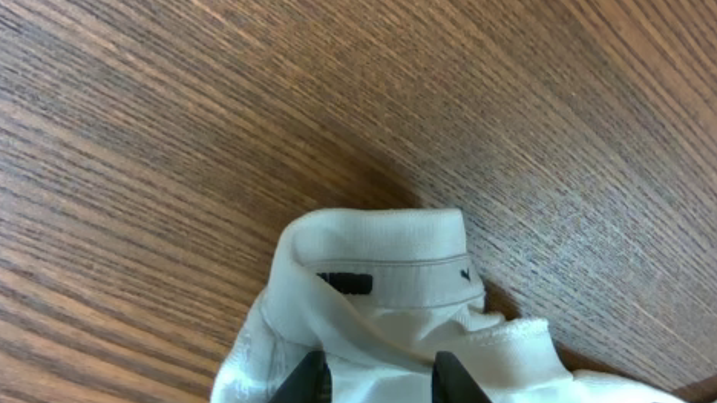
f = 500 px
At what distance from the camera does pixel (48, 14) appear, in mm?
approximately 94 mm
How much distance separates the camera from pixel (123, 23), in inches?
approximately 3.9 in
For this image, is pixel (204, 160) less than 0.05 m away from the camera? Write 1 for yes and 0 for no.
0
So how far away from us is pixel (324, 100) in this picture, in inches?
approximately 4.4 in
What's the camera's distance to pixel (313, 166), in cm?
approximately 11.7 cm
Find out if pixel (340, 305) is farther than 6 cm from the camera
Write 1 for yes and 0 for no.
1
